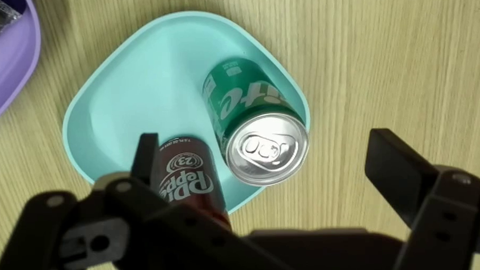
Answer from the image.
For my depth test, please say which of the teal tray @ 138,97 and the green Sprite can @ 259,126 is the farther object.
The teal tray

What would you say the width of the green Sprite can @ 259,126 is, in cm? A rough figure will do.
Roughly 5 cm

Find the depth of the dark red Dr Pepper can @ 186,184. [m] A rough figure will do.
Roughly 0.29 m

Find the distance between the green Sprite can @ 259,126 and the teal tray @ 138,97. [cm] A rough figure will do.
Roughly 13 cm

